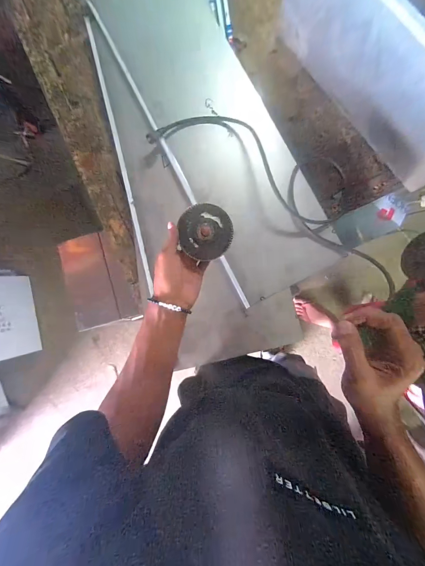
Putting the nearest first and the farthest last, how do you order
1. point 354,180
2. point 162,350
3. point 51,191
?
point 162,350
point 354,180
point 51,191

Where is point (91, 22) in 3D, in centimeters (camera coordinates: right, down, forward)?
(-29.1, -62.7, 61.1)

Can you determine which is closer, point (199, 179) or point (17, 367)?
point (199, 179)

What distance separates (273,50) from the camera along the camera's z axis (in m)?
0.625

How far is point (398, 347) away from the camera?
251 millimetres

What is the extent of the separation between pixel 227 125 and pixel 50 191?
1.596 metres

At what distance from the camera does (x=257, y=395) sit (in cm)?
45.6

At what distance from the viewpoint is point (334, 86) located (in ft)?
1.928

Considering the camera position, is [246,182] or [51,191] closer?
[246,182]

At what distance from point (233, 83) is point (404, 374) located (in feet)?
2.195

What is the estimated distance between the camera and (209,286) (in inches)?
22.18

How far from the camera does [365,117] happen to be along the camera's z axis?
57.7 centimetres

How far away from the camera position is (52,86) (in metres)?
0.628

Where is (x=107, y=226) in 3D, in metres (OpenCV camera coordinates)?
(-0.257, -0.138, 0.617)

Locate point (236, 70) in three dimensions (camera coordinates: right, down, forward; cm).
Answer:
(5.6, -49.7, 59.8)

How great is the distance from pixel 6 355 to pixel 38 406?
329 millimetres

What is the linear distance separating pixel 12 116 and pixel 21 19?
0.977 m

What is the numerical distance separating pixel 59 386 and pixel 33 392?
7.05 inches

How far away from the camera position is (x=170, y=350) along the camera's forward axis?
1.280ft

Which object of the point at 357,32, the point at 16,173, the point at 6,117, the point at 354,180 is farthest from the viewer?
the point at 16,173

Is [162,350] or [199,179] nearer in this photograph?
[162,350]

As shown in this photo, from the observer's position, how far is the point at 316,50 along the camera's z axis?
22.19 inches

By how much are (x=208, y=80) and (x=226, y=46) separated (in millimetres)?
93
